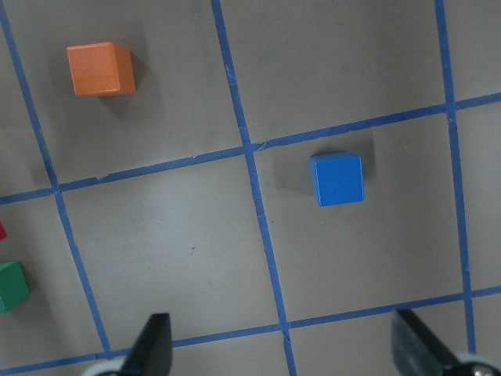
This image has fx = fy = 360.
Q: Quick one: fingertip distance to the green cube seen at x=14, y=290?
1: 43.9 centimeters 2: 78.6 centimeters
A: 1: 43.9 centimeters
